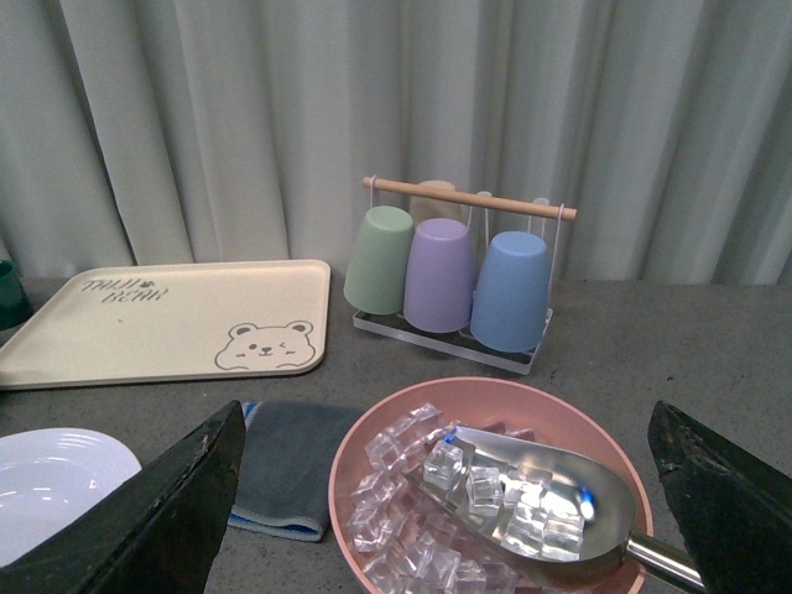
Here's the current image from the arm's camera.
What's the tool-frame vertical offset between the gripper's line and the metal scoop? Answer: down by 0.187 m
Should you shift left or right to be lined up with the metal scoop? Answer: right
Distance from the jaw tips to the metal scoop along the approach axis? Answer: 0.097 m
